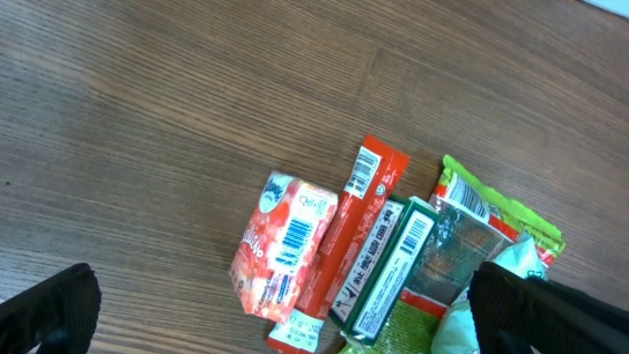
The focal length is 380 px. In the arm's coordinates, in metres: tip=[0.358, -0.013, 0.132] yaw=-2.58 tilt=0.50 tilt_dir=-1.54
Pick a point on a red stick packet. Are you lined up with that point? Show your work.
Red stick packet: at (382, 162)
Spot straight below the gripper: (223, 198)
Offset right in the image ≈ 0.105 m
Offset up in the image ≈ 0.022 m
Image right, in the arm's axes = (cos(yaw), sin(yaw)) = (cos(-2.58), sin(-2.58)) = (-0.846, -0.533)
Image up, in the arm's axes = (-sin(yaw), cos(yaw)) = (0.533, -0.846)
Move = offset right · image right + offset up · image up = 0.105 · (-0.846, -0.533) + 0.022 · (0.533, -0.846) = (-0.077, -0.075) m
New position = tip + move = (0.358, -0.013) + (-0.077, -0.075) = (0.281, -0.088) m
Distance to move = √((-0.077)² + (-0.075)²) = 0.107 m
Lined up (within 0.02 m)? 0.107 ≥ 0.02, so no
